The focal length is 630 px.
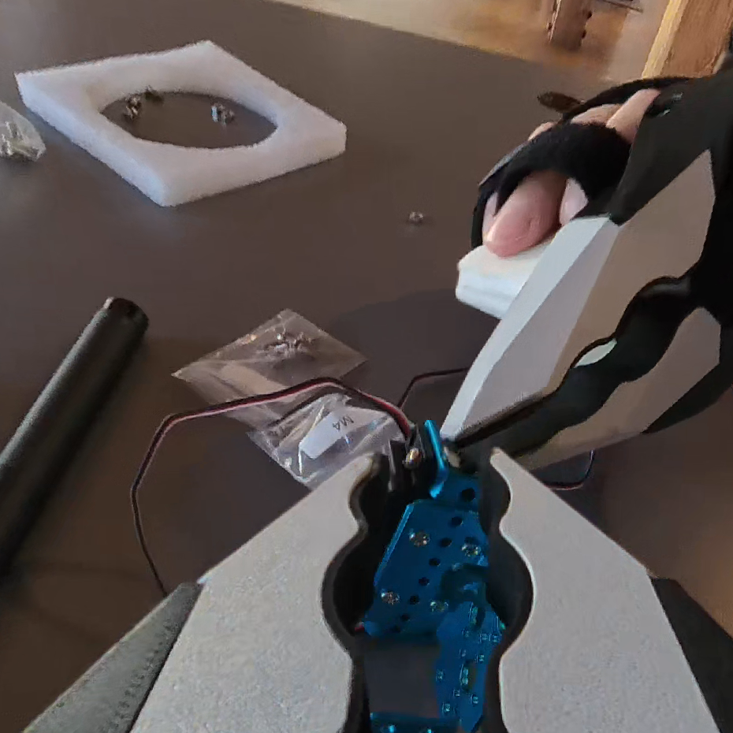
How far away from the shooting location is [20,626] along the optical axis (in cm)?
16.7

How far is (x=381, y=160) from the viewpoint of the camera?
0.401 meters

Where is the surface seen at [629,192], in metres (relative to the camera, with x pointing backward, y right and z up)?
(-0.161, 0.064, 0.039)

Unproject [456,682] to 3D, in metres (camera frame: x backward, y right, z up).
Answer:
(-0.141, 0.022, -0.078)

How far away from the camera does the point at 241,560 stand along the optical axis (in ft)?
0.319

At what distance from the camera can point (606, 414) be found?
16.8 cm

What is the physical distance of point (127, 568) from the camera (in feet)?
0.600

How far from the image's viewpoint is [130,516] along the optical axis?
0.645 feet

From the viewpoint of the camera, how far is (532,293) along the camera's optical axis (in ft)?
0.525

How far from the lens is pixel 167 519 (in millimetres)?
197

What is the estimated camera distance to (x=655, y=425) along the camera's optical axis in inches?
7.27

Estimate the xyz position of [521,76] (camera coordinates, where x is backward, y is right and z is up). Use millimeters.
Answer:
(-544, 123, 212)

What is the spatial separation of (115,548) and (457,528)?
104 millimetres
